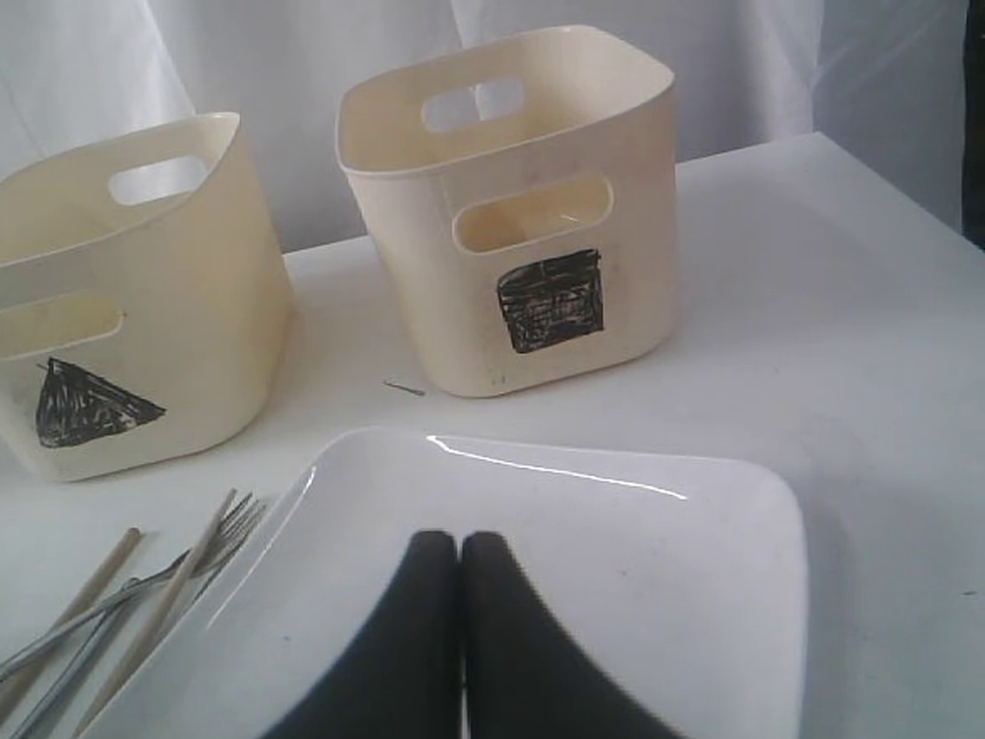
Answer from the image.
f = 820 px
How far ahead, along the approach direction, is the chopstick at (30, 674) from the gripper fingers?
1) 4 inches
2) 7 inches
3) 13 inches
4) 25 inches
2) 7 inches

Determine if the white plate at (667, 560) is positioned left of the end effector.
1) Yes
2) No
2) No

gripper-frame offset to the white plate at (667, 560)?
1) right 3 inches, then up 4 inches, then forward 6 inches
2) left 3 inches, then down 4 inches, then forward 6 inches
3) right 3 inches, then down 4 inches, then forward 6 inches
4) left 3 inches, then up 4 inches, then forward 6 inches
3) right 3 inches, then down 4 inches, then forward 6 inches

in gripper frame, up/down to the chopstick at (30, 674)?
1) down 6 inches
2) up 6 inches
1) down 6 inches

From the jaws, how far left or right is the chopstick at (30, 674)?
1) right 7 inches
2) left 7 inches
2) left 7 inches

